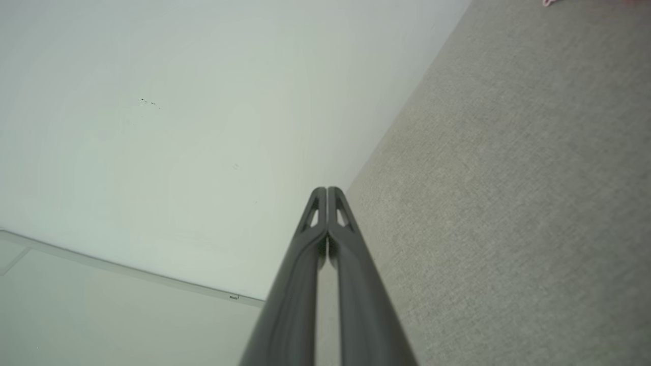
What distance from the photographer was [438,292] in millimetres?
195

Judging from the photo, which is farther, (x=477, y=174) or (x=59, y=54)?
(x=59, y=54)

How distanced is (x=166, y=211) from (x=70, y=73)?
0.44 m

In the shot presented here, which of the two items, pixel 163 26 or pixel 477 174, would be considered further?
pixel 163 26

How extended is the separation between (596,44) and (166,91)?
72.3 cm

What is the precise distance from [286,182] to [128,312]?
2.478 ft

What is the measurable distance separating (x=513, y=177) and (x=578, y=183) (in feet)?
0.12

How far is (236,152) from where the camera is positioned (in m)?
0.69

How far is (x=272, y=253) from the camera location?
36.13 inches

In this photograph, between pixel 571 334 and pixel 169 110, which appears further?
pixel 169 110

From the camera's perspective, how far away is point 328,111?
621 millimetres

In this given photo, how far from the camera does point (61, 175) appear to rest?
719 mm

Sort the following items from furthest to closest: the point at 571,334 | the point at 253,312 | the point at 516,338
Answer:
the point at 253,312 → the point at 516,338 → the point at 571,334

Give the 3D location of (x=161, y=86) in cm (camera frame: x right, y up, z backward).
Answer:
(-38.9, 22.4, -58.6)

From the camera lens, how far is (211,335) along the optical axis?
3.211 ft

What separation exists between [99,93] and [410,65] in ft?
2.47

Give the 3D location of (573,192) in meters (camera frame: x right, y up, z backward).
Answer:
(0.143, -0.008, -0.136)

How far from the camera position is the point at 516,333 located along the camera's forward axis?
0.455 feet

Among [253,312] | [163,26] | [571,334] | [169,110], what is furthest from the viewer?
[253,312]

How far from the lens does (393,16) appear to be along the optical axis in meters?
0.51

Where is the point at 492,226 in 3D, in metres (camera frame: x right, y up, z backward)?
(0.119, -0.033, -0.173)

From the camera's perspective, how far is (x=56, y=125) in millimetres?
634

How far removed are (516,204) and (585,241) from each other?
4.3 cm
